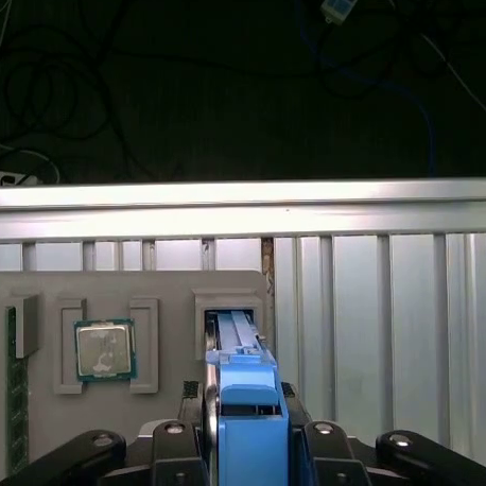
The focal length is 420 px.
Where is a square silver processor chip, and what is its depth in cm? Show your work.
Location: (105, 349)
Opposite edges: (103, 320), (106, 380)
Apparent span = sqrt((106 - 103)**2 + (380 - 320)**2) = 60 px
Physical span ~ 3.7 cm
Distance = focal length * physical span / apparent span = 420 * 3.7 / 60 = 25.9 cm
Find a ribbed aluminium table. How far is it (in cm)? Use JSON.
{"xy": [406, 315], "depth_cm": 28.7}
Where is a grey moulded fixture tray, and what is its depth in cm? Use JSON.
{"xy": [162, 290], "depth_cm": 27.3}
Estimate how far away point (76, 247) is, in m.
0.280
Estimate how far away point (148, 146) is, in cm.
111.5
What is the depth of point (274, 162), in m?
1.125
